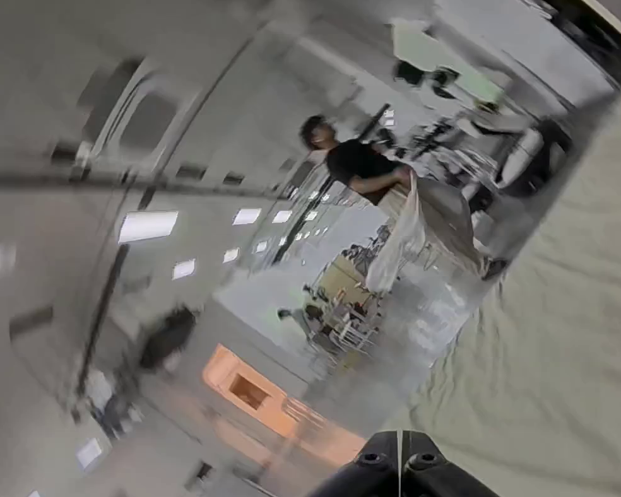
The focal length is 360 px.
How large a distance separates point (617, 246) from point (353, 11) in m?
6.91

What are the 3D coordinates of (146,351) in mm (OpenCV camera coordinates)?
(-3294, 1906, 6542)

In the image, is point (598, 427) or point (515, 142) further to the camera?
point (515, 142)

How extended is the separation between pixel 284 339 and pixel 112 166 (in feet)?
16.33

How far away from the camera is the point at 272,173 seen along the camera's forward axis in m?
8.22

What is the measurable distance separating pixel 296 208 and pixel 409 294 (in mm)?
3638

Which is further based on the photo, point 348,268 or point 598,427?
point 348,268

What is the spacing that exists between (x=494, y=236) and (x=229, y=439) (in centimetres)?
664.5

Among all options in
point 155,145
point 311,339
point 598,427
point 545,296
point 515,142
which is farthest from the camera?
point 311,339

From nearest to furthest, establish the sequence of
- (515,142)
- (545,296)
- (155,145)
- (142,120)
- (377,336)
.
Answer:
(545,296)
(515,142)
(142,120)
(155,145)
(377,336)

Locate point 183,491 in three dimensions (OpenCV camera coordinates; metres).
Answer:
(-2.813, 4.626, 5.901)

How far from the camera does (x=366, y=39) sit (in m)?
5.73

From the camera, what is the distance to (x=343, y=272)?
7.06 metres

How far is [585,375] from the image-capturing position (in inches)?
13.91

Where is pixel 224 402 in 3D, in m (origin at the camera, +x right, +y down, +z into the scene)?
(-1.917, 3.150, 7.066)

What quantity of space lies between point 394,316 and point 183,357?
4874 millimetres

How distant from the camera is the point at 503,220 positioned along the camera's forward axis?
2845 mm

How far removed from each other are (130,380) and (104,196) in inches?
173.75

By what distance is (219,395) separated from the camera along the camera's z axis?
7.11 m

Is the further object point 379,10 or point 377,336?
point 379,10

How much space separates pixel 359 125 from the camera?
722.8cm

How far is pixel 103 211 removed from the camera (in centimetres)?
462.7

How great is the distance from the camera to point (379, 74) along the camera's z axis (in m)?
5.67
